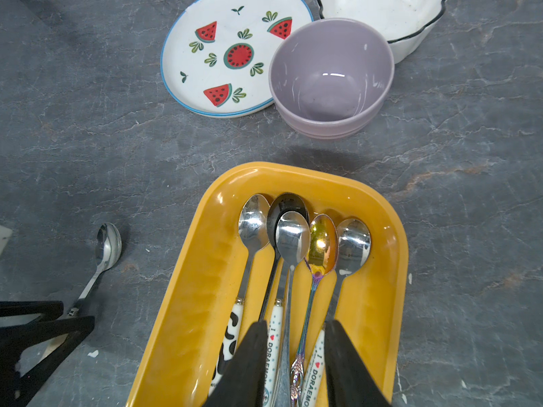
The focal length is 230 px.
Exercise: find the lateral displacement from the fingertips to the yellow storage box at (202, 246). Use centimeters. Number only. Use signs: + is left. Answer: 8.1
Along the gripper's pointing direction, how far is the fingertip plane from the yellow storage box at (202, 246)? Use centimeters. Number only. Answer: 9.6
